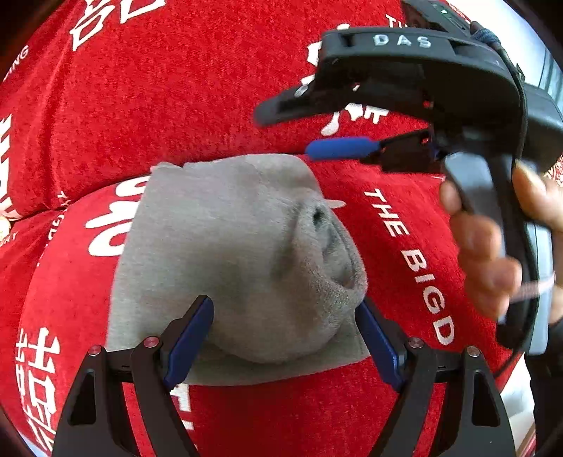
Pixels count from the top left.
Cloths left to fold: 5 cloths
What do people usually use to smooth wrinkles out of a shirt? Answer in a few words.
A hot iron
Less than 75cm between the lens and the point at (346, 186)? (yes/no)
yes
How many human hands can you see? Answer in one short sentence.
I can see one human hand.
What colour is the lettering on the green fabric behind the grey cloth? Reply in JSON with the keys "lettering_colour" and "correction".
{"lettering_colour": "white", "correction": "The fabric is red, not green."}
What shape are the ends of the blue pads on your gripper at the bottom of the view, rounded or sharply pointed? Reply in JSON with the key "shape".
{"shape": "rounded"}
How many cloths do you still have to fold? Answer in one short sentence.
I still have 5 cloths to fold.
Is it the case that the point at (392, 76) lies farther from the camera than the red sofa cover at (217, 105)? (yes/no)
no
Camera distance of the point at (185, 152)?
around 31.3cm
